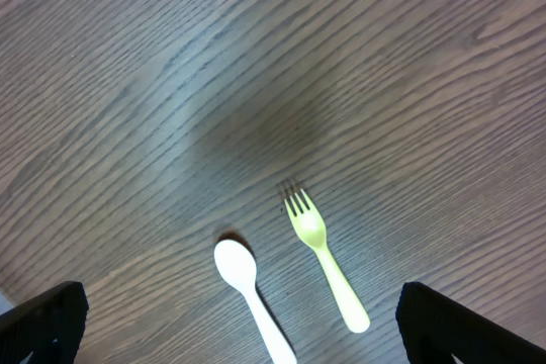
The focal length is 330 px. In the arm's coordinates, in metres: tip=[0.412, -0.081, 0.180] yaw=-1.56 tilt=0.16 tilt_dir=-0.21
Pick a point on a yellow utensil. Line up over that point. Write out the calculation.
Yellow utensil: at (305, 217)
Going straight down, the gripper lands at: (230, 162)
Gap right in the picture ≈ 0.064 m
Gap up in the picture ≈ -0.048 m
Picture right, in the arm's axes = (cos(yaw), sin(yaw)) = (cos(-1.56), sin(-1.56)) = (0.011, -1.000)
Picture up, in the arm's axes = (-sin(yaw), cos(yaw)) = (1.000, 0.011)
Move = gap right * picture right + gap up * picture up = 0.064 * (0.011, -1.000) + (-0.048) * (1.000, 0.011) = (-0.047, -0.065) m
New position = tip + move = (0.412, -0.081) + (-0.047, -0.065) = (0.365, -0.146) m
Distance to move = sqrt((-0.047)^2 + (-0.065)^2) = 0.080 m
Lined up before moving (within 0.02 m)? 0.080 >= 0.02, so no
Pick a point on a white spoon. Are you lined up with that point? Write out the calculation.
White spoon: at (234, 258)
Going straight down, the gripper lands at: (230, 162)
Gap right in the picture ≈ 0.003 m
Gap up in the picture ≈ -0.086 m
Picture right, in the arm's axes = (cos(yaw), sin(yaw)) = (cos(-1.56), sin(-1.56)) = (0.011, -1.000)
Picture up, in the arm's axes = (-sin(yaw), cos(yaw)) = (1.000, 0.011)
Move = gap right * picture right + gap up * picture up = 0.003 * (0.011, -1.000) + (-0.086) * (1.000, 0.011) = (-0.086, -0.004) m
New position = tip + move = (0.412, -0.081) + (-0.086, -0.004) = (0.326, -0.085) m
Distance to move = sqrt((-0.086)^2 + (-0.004)^2) = 0.086 m
Lined up (within 0.02 m)? 0.086 >= 0.02, so no
